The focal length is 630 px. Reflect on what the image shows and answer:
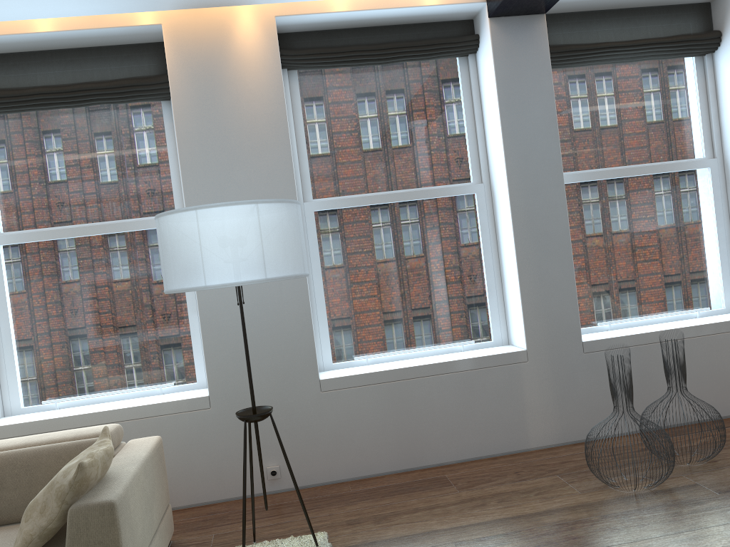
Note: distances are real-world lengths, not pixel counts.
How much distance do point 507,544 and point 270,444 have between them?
1656 millimetres

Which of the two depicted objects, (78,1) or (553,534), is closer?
(553,534)

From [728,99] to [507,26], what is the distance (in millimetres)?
1816

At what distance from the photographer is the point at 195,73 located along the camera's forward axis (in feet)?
12.9

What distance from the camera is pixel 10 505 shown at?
9.58 feet

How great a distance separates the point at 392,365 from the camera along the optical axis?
4.24 m

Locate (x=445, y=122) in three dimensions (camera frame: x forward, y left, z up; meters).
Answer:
(4.52, -0.58, 1.08)

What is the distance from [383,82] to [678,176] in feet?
7.57

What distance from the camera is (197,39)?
393 cm

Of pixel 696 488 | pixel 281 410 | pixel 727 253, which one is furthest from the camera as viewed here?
pixel 727 253

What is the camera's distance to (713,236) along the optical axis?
15.6 feet

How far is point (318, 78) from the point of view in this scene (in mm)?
4401

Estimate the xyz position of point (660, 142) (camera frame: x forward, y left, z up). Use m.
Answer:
(4.74, -2.22, 0.98)

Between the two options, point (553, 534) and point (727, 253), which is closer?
point (553, 534)

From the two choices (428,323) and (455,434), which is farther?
(428,323)

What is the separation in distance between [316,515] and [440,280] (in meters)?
1.79

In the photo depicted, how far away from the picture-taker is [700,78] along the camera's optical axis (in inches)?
188

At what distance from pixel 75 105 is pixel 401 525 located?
328 centimetres

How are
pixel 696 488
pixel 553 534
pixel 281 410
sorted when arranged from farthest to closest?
pixel 281 410 → pixel 696 488 → pixel 553 534

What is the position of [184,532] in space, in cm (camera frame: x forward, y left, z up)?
(356, 101, -146)

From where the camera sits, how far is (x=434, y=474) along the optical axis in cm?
400

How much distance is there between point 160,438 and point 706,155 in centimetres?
431

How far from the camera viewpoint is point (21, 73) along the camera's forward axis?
407 centimetres
